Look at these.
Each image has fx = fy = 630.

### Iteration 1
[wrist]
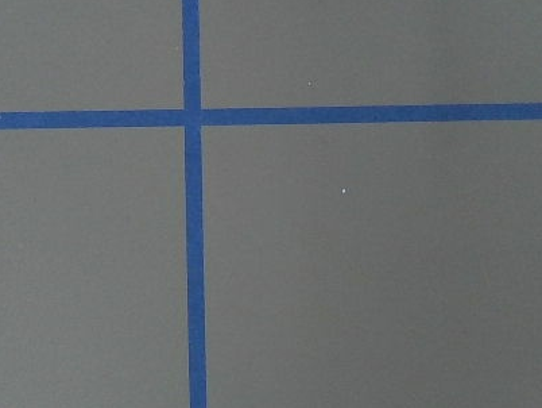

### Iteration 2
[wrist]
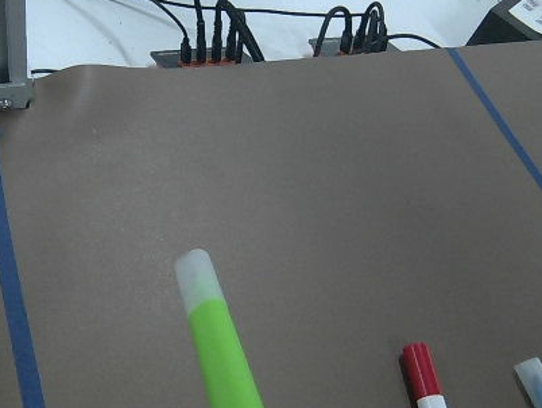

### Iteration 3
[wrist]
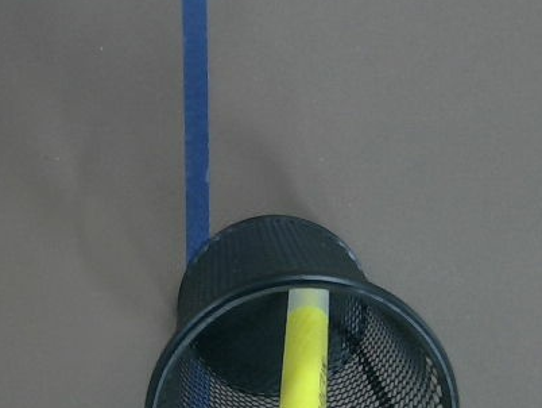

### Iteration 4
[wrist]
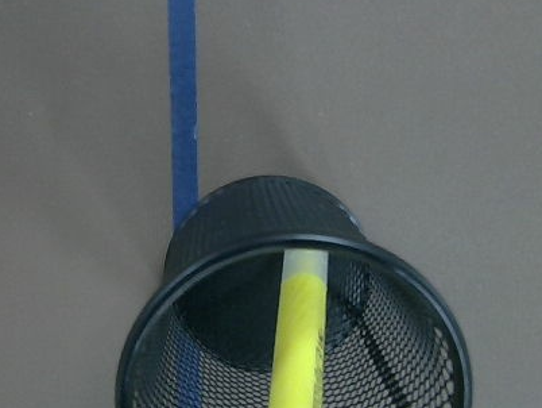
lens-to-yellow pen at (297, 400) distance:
17.2 cm
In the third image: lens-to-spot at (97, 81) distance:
24.8 cm
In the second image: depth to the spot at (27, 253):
34.5 cm
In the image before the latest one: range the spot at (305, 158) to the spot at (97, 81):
9.0 cm
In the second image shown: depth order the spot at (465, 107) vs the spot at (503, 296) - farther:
The spot at (465, 107)
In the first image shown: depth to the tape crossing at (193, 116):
37.2 cm
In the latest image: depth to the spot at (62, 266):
24.4 cm
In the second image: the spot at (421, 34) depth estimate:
74.9 cm
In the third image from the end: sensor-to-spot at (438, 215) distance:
45.3 cm
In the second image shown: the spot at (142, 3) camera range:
63.7 cm
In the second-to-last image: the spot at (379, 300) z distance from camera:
17.7 cm
